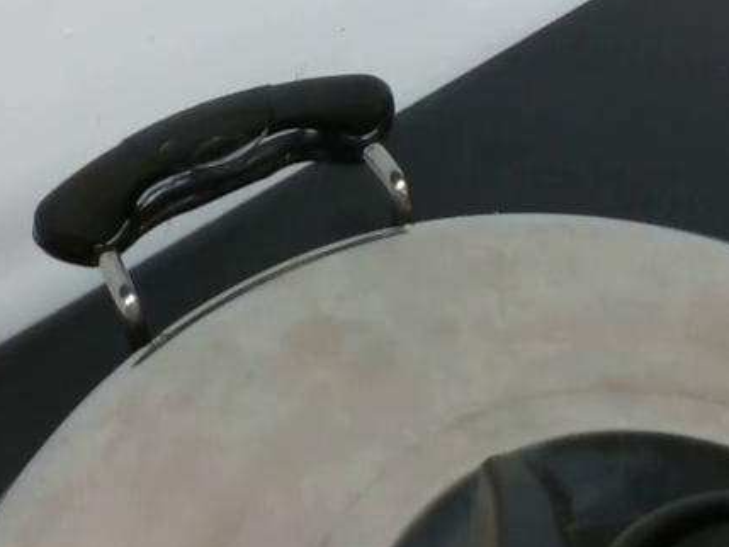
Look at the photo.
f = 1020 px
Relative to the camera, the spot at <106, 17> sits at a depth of 341 millimetres.
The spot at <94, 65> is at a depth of 349 millimetres.
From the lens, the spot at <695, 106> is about 417 millimetres away.
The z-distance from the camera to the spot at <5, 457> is 362 millimetres.
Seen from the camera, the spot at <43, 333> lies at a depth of 400 millimetres.
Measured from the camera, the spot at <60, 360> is 391 millimetres away.
